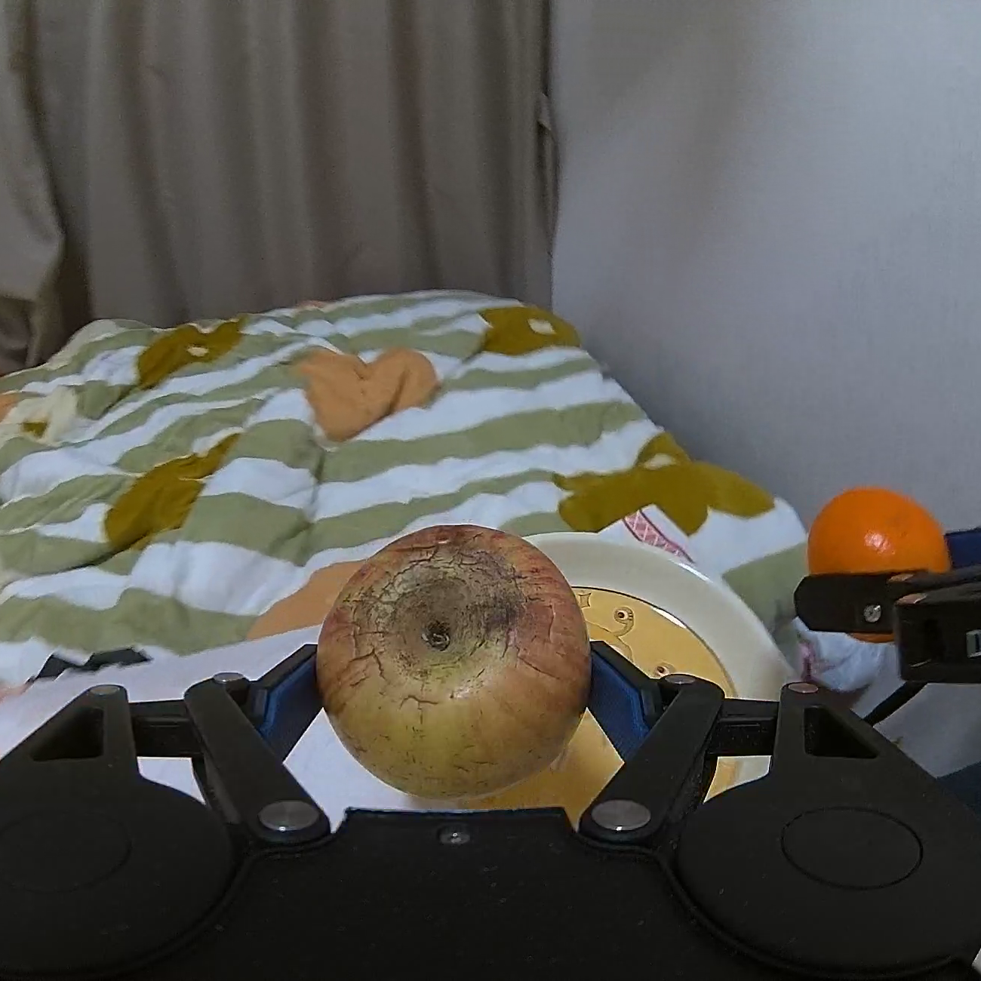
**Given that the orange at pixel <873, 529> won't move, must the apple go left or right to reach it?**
right

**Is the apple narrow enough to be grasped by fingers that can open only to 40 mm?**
nope

